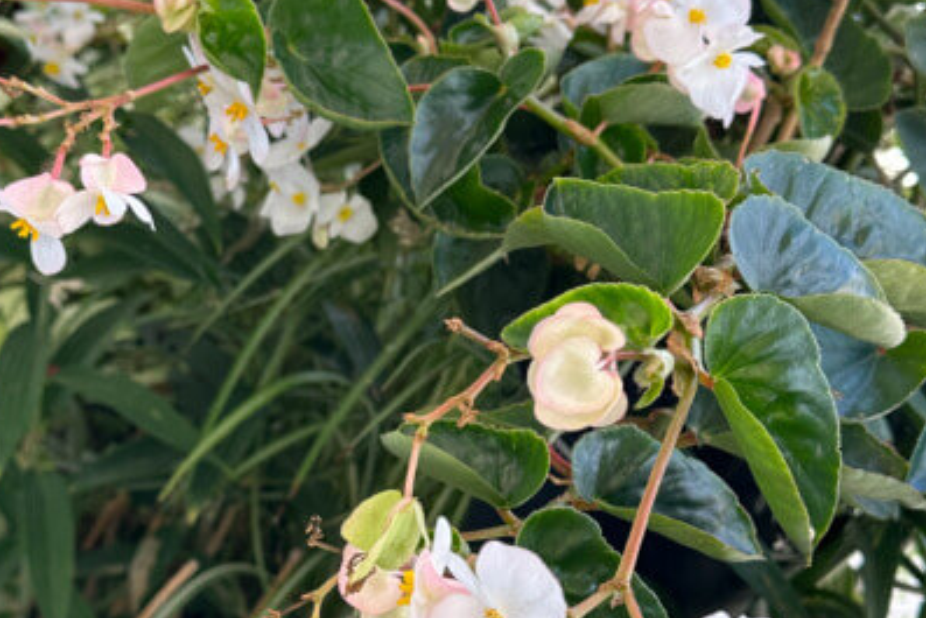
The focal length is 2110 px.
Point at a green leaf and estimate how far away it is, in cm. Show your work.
Location: (777, 409)
Endpoints: (742, 297), (817, 539)
Span in pixels = √((817 − 742)² + (539 − 297)²) = 253 px
Physical span ≈ 8.6 cm
Distance = focal length × physical span ÷ span in pixels = 2110 × 8.6 ÷ 253 = 71.7 cm
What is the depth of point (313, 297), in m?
1.14
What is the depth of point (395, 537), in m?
0.69
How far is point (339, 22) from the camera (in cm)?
82.7
